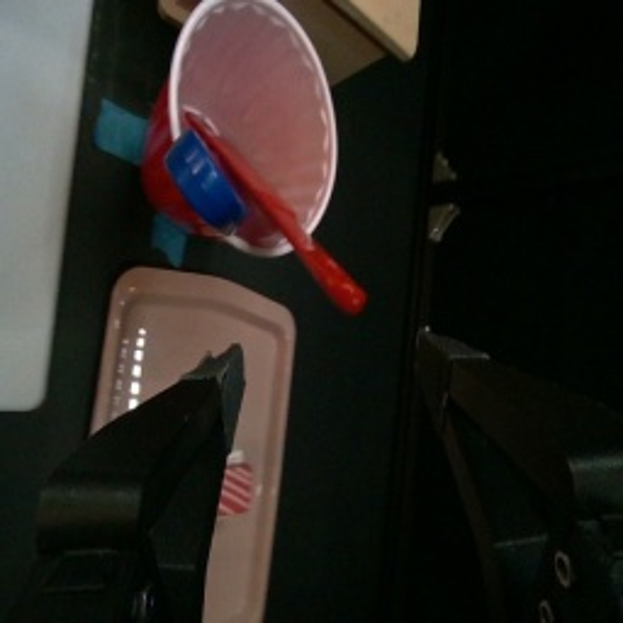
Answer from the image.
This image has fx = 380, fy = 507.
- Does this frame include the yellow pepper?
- No
- please estimate depth for point (152, 69)
- About 25.0 cm
- Where in the image can you see the cup?
- (244, 135)
